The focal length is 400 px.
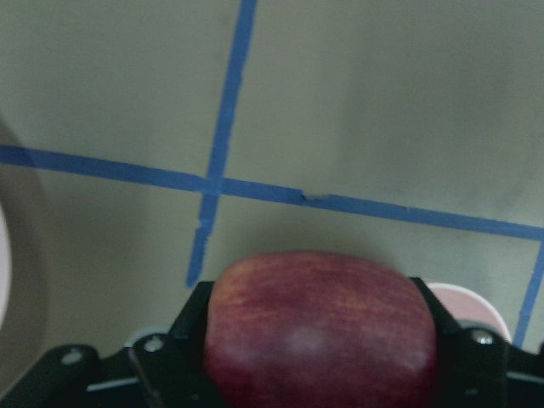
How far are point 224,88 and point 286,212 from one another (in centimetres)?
8.0

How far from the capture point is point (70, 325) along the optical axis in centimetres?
22.4

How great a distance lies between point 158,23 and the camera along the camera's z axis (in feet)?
0.69

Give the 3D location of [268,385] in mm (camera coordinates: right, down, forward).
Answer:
(-3, 47, 101)

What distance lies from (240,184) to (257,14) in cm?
9.5

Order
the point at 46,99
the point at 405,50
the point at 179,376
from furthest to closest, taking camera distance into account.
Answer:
1. the point at 405,50
2. the point at 46,99
3. the point at 179,376

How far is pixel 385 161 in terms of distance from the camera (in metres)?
0.25

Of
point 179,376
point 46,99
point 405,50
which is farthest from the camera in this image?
point 405,50

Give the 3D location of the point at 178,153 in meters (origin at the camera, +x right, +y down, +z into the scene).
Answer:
(-0.056, -0.028, 0.223)

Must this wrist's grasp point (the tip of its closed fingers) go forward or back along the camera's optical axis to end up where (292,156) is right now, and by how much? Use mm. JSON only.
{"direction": "forward", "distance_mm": 78}

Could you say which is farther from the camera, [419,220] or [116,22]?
[419,220]

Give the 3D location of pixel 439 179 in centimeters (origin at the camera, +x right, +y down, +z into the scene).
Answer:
(10.5, -1.5, 26.0)

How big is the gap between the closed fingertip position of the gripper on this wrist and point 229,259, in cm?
8.9

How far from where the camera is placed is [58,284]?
21.9 centimetres

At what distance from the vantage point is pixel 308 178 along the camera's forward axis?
241 mm

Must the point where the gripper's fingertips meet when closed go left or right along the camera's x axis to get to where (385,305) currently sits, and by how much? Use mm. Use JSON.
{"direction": "right", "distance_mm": 19}

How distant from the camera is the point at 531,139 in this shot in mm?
270

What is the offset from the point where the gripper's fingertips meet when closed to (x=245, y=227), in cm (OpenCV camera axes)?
(-3.2, -2.4, 7.8)

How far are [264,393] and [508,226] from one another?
0.24m

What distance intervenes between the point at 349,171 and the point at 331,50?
2.83 inches

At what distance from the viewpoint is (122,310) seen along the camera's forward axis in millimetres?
229

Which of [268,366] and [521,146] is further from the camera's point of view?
[521,146]

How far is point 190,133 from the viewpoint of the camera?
8.77 inches

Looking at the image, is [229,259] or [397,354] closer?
[397,354]

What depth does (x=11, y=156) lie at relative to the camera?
0.674 feet

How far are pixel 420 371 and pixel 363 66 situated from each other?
0.636 ft
